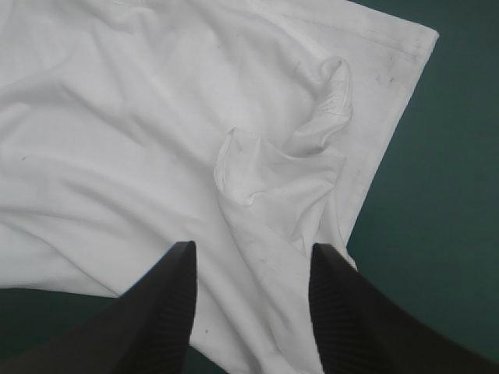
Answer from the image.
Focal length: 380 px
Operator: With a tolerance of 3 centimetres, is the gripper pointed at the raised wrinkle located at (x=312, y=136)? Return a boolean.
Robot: false
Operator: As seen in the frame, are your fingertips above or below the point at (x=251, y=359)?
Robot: above
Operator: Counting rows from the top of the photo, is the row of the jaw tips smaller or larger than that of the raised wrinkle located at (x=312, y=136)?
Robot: larger
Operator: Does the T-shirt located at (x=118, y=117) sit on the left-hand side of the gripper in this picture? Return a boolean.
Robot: true
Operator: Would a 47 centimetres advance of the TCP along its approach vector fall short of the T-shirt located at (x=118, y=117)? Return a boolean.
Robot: false
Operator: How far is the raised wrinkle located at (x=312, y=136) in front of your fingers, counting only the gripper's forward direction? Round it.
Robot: approximately 16 centimetres
